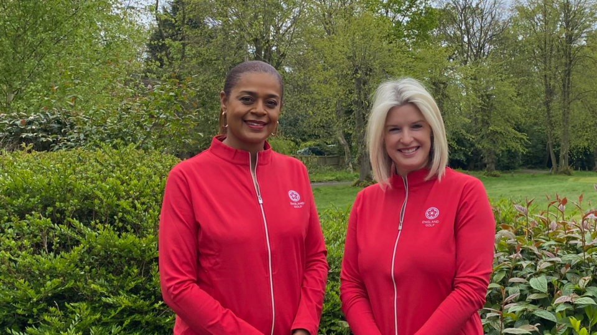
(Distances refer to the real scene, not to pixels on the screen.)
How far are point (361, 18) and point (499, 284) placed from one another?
17490 millimetres

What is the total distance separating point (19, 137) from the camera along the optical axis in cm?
664

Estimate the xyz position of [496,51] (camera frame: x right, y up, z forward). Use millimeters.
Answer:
(14733, 8581, 33281)

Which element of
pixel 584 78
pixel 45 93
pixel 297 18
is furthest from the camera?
pixel 584 78

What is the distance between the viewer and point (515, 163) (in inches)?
1401

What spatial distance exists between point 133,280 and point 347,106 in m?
19.8

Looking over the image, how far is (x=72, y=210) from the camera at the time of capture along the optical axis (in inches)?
121

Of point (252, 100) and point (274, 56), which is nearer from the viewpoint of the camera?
point (252, 100)

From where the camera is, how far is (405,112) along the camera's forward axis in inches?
82.1

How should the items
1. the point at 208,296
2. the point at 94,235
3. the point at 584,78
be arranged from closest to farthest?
the point at 208,296
the point at 94,235
the point at 584,78

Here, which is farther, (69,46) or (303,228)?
(69,46)

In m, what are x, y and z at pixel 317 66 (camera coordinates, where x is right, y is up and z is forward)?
(0.81, 4.28, 19.06)

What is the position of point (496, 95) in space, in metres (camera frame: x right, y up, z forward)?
(13.09, 4.75, 29.58)

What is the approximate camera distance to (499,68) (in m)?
30.1

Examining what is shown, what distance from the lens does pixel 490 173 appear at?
30.7 metres

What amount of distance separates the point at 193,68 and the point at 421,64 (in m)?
10.8

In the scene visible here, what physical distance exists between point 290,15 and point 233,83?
17953 mm

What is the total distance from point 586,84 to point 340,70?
68.8ft

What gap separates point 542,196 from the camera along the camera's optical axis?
16844 mm

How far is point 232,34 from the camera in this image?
19031 mm

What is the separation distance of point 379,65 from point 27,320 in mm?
17748

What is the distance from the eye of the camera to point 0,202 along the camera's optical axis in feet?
10.1

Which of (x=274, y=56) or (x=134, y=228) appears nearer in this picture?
(x=134, y=228)
